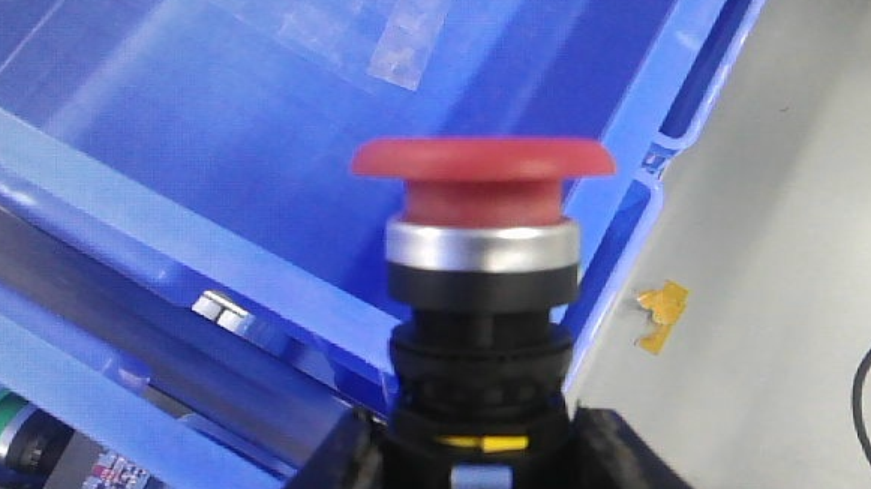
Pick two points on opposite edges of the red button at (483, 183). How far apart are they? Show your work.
True span ≈ 1.1 cm
Endpoints: (483, 138), (483, 227)
Apparent span = 227 - 138 = 89 px
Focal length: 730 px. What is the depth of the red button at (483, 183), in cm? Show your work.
Distance = focal length · true span / apparent span = 730 · 1.1 / 89 = 9.0 cm
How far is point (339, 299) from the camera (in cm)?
21.3
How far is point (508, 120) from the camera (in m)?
0.419
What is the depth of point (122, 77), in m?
0.395
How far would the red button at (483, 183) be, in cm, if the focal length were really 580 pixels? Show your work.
Distance = focal length · true span / apparent span = 580 · 1.1 / 89 = 7.2 cm
